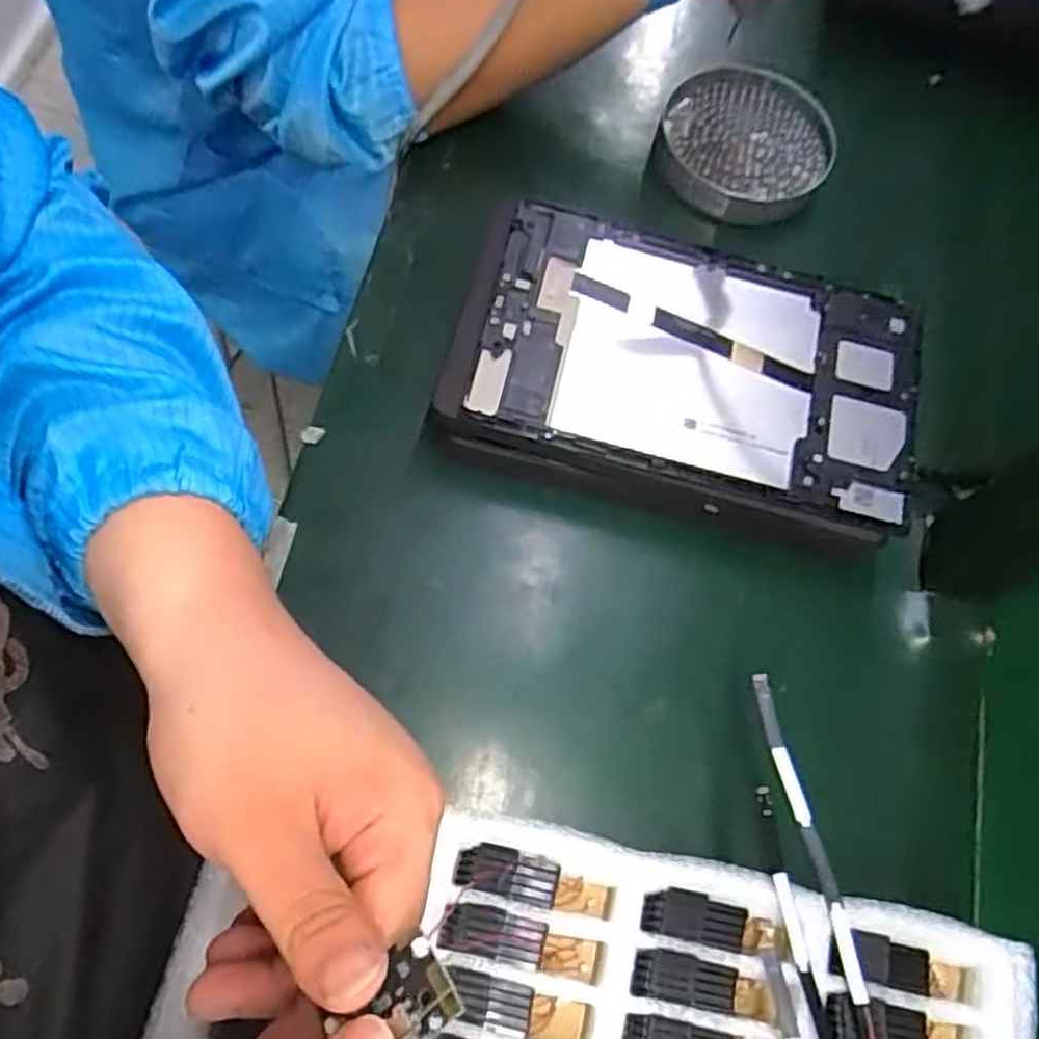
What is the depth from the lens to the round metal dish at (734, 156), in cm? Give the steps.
Edges: (652, 146), (837, 146)
True size across the view ~ 12.1 cm
Size in the image = 837 - 652 = 185 px
Focal length ~ 810 px
Distance = focal length * true size / size in the image = 810 * 12.1 / 185 = 53.0 cm
